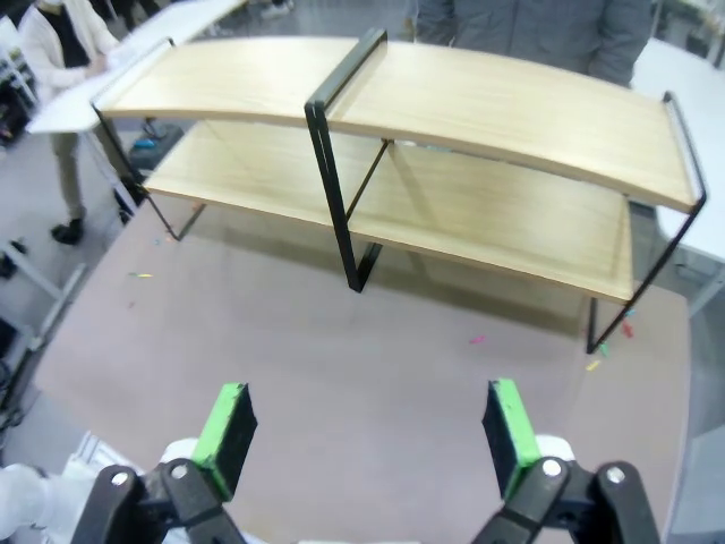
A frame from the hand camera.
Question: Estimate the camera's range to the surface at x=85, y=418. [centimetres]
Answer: about 59.9 centimetres

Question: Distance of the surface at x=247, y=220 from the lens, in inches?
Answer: about 31.5 inches

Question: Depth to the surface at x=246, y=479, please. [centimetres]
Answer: about 53.4 centimetres

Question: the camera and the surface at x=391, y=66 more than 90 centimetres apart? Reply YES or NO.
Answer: NO

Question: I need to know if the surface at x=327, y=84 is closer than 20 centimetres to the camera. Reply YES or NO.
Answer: NO

